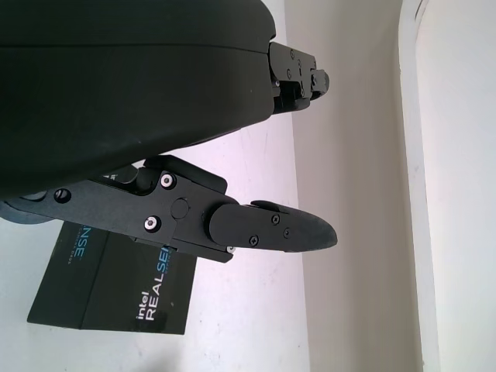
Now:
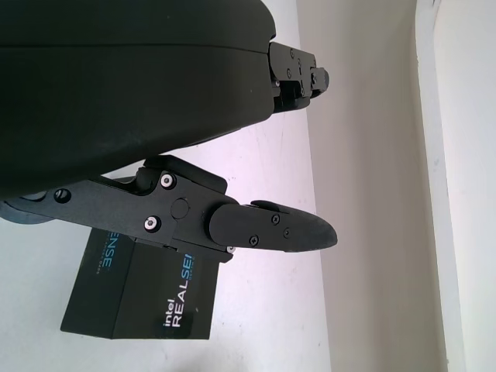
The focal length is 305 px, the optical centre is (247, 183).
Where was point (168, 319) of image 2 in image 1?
[141, 312]
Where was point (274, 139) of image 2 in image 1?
[259, 139]
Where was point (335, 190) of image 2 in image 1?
[318, 193]
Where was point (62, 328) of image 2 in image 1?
[29, 319]
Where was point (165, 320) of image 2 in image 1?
[138, 313]
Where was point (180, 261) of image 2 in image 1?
[156, 254]
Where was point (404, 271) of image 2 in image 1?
[382, 274]
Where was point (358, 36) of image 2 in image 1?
[345, 43]
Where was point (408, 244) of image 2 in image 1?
[387, 248]
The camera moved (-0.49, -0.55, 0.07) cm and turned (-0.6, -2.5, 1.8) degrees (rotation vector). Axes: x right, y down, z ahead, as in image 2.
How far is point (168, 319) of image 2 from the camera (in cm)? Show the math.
Same point in image 1: (141, 312)
Lens distortion: small
With the camera's turn undone = (141, 312) rotated by (0.6, 2.5, -1.8) degrees = (160, 310)
Shift in y = 310 - 319 = -9 px, too small to triangulate
Depth: about 17.6 cm
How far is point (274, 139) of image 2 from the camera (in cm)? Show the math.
Same point in image 1: (259, 139)
Lens distortion: small
With the camera's turn undone = (259, 139) rotated by (0.6, 2.5, -1.8) degrees = (271, 135)
Shift in y = 135 - 139 = -4 px, too small to triangulate
Depth: about 45.4 cm
